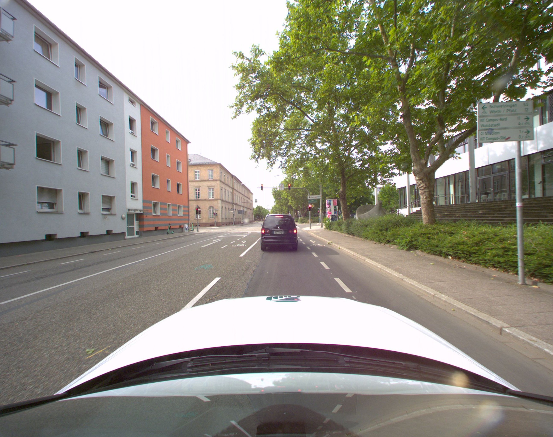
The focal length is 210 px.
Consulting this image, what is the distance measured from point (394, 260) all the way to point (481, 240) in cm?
214

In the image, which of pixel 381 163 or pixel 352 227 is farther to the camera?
pixel 352 227

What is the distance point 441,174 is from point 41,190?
32726 millimetres

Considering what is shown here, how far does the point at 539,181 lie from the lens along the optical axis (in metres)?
15.0

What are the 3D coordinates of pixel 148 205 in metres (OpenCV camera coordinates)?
(-12.51, -1.12, 19.64)

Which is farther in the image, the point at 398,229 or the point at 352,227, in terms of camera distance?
the point at 352,227

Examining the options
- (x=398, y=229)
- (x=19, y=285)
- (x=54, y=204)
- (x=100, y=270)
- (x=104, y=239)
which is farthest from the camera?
(x=104, y=239)

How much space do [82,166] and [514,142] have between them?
784 inches

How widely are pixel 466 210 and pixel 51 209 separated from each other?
83.7 feet

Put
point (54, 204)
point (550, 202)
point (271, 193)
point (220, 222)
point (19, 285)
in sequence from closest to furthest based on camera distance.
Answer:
point (19, 285) → point (550, 202) → point (54, 204) → point (220, 222) → point (271, 193)

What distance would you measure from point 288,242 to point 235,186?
54.0m

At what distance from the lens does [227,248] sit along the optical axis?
10479 millimetres

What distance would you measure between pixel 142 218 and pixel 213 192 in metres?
33.1

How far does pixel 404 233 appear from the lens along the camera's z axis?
784 centimetres

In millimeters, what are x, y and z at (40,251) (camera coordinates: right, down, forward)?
(-12582, 1786, 10834)

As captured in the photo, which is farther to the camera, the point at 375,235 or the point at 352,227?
the point at 352,227

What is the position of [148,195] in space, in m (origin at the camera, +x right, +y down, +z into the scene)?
(-12.57, -2.08, 19.71)

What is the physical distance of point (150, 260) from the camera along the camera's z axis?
309 inches

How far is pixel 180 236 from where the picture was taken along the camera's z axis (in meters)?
20.7

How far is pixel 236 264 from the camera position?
6855 mm

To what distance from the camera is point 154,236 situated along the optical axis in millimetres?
19990

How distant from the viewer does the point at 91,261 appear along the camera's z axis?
8.57 meters

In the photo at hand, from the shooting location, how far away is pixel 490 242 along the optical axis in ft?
16.9
